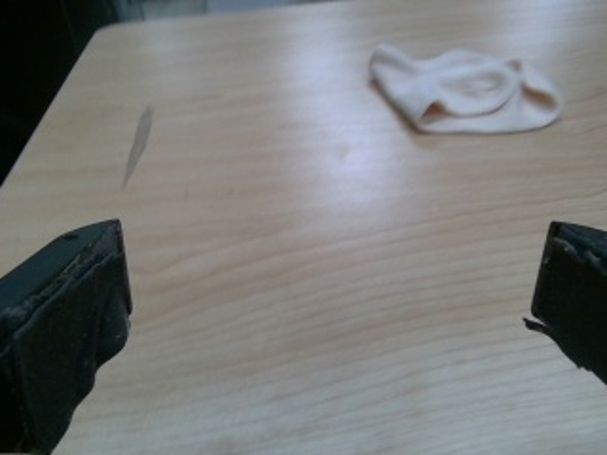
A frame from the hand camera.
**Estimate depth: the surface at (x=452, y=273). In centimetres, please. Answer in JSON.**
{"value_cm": 17.0}

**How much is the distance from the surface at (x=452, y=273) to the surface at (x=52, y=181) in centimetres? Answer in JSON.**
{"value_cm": 21.3}

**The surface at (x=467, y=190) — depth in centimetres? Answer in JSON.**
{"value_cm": 20.7}

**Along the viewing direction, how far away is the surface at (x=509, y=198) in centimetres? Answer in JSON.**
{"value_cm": 20.2}

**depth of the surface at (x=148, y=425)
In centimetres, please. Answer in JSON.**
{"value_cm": 12.9}

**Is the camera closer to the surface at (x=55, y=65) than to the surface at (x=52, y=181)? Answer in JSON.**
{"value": false}

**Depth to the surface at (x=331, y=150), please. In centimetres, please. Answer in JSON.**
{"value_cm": 23.6}

